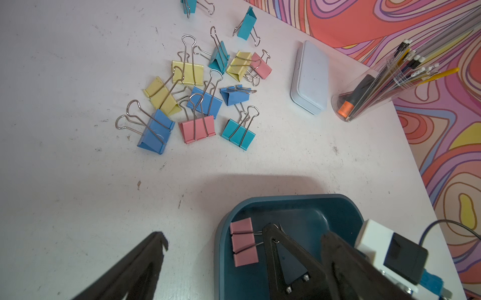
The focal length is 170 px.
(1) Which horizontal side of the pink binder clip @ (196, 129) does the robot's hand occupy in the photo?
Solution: Right.
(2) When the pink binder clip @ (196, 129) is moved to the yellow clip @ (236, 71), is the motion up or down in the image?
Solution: Up.
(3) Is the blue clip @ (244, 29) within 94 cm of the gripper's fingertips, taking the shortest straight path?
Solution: Yep.
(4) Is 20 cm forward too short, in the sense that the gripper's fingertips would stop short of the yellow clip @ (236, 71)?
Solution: Yep.
